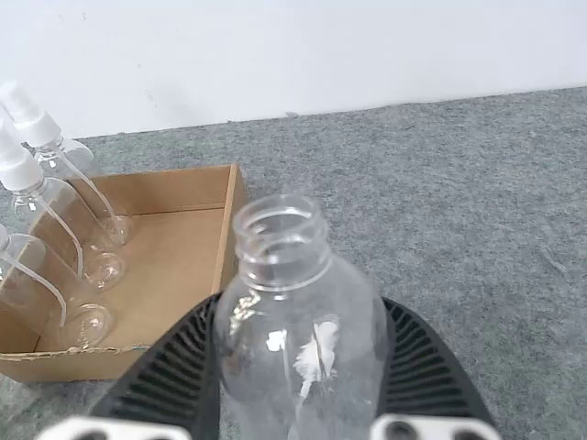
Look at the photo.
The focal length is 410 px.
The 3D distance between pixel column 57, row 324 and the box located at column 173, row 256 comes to 100 mm.
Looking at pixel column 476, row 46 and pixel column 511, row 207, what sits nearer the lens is pixel column 511, row 207.
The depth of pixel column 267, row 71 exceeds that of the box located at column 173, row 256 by 81 mm.
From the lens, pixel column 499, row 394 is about 255 mm away.
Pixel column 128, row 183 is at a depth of 351 mm.
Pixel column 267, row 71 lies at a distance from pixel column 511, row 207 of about 267 mm.
